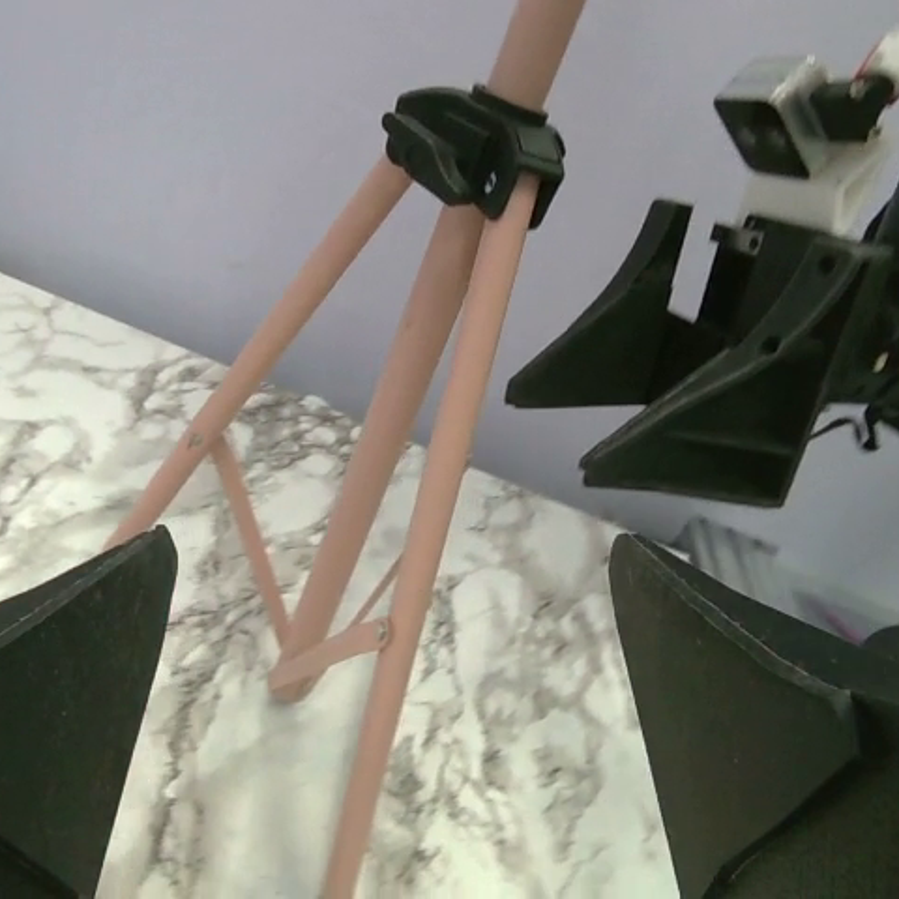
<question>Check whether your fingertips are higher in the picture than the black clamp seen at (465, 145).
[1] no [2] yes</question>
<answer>1</answer>
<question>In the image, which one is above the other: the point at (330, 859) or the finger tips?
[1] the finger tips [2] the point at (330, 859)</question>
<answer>1</answer>
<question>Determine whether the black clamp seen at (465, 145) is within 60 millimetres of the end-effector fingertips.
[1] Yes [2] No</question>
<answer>2</answer>
